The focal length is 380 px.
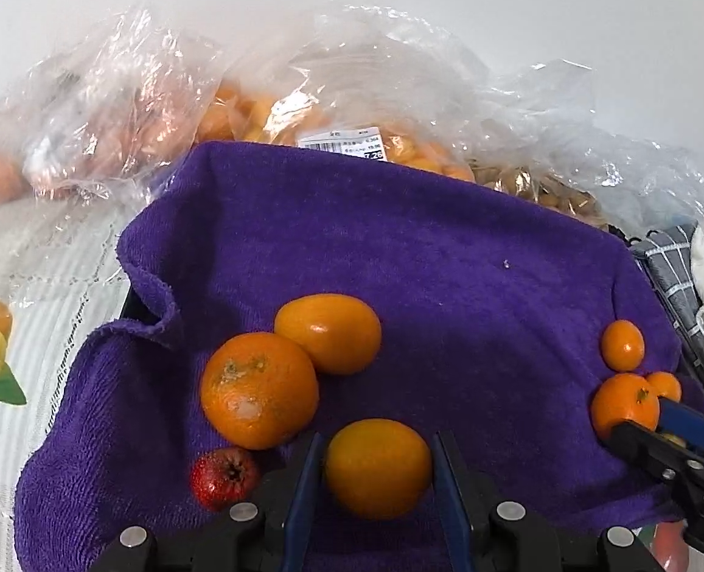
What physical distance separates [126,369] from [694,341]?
40.3cm

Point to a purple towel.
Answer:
[412, 265]

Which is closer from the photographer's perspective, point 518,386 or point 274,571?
point 274,571

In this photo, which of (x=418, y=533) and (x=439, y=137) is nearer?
(x=418, y=533)

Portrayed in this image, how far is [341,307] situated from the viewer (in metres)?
0.140

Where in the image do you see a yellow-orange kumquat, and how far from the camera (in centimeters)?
[379, 468], 9.7 centimeters

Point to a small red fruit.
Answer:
(224,476)

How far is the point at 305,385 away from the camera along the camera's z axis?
0.392 ft

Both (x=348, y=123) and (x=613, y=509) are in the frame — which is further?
(x=348, y=123)

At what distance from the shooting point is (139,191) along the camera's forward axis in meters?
0.174

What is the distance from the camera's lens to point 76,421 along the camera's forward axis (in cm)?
8.5

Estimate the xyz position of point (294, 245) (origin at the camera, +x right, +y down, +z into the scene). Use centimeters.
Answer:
(-3.0, -2.2, 19.8)

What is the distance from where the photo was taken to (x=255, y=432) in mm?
109

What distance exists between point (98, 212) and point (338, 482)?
0.673ft

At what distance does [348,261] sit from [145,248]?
10.4 cm

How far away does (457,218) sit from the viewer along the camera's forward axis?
0.769ft

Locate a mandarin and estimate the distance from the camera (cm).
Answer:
[258,389], 11.1 cm

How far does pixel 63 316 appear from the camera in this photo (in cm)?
14.2

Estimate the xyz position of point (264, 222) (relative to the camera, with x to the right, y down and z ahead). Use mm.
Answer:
(-48, -36, 200)

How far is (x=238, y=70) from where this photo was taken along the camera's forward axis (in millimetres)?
227

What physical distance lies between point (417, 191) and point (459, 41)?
14.2 cm
